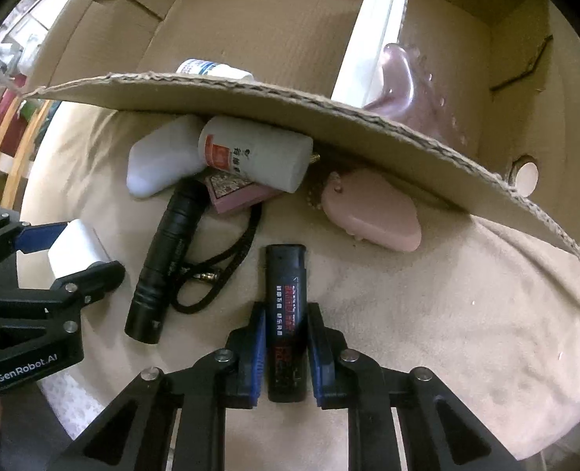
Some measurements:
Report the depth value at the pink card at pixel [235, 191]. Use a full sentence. The estimated depth of the pink card at pixel [235, 191] from the camera is 117mm.
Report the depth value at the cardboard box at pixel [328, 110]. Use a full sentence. The estimated depth of the cardboard box at pixel [328, 110] from the camera is 46mm.
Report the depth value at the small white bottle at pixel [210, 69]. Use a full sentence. The estimated depth of the small white bottle at pixel [210, 69] from the camera is 117mm.
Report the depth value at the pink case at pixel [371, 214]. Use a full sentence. The estimated depth of the pink case at pixel [371, 214] from the camera is 113mm.
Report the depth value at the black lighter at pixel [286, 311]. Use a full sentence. The estimated depth of the black lighter at pixel [286, 311] from the camera is 107mm.
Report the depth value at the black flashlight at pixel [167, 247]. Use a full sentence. The estimated depth of the black flashlight at pixel [167, 247] from the camera is 109mm.
